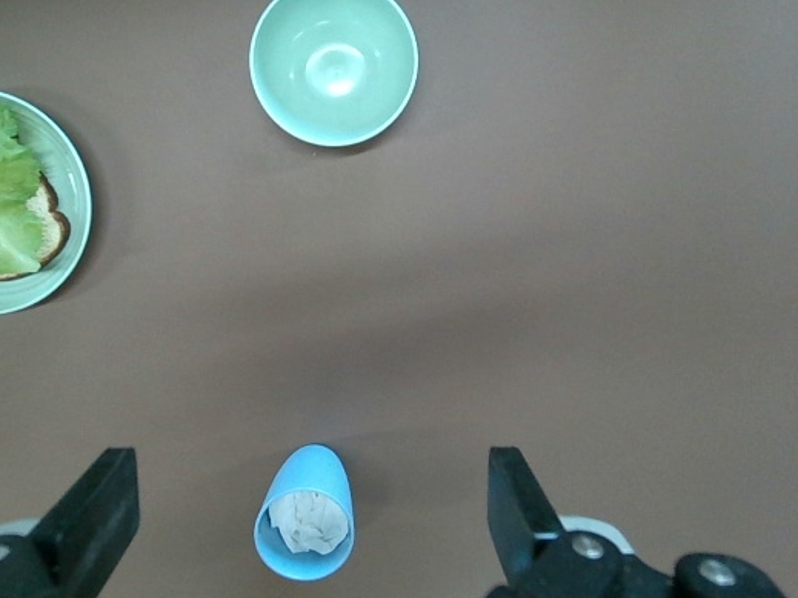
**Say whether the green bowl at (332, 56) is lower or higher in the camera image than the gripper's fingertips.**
Higher

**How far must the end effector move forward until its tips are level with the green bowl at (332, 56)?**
About 37 cm

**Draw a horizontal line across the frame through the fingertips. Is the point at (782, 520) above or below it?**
Below

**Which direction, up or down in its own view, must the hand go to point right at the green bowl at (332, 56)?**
Up

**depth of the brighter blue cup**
About 51 cm

